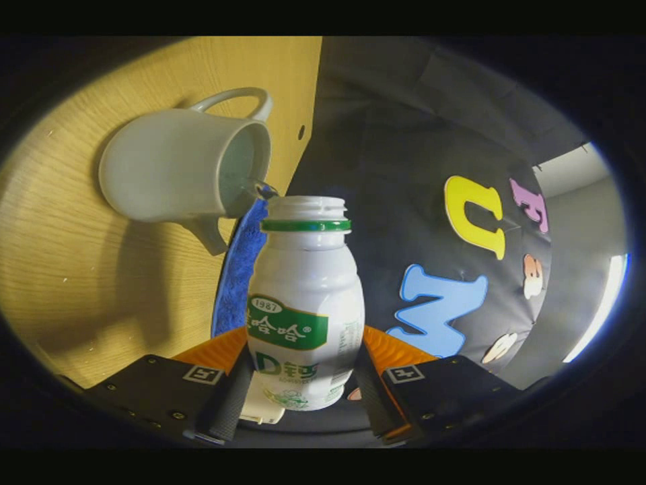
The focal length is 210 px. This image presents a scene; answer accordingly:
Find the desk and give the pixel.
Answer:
(82, 283)

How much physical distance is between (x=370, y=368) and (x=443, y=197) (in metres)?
0.657

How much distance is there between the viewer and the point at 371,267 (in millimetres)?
523

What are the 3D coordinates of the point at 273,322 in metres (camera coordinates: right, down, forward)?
(-0.020, 0.039, 0.079)

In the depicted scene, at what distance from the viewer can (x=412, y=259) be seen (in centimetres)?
54.1

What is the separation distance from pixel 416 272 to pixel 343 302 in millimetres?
527

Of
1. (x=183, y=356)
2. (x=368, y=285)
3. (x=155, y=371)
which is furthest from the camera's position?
(x=368, y=285)

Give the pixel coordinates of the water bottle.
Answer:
(303, 302)

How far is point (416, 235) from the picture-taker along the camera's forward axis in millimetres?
553

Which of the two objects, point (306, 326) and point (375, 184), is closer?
point (306, 326)

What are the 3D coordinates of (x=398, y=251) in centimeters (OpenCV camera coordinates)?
(21.1, 2.5, 54.0)

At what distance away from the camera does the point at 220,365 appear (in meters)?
0.072

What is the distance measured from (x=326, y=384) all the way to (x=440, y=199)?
66.3 centimetres

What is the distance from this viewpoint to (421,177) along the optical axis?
56.5cm

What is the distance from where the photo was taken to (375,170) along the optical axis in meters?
0.567

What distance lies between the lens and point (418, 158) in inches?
22.38

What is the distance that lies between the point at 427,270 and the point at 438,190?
293 mm

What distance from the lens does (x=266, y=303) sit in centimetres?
8.0
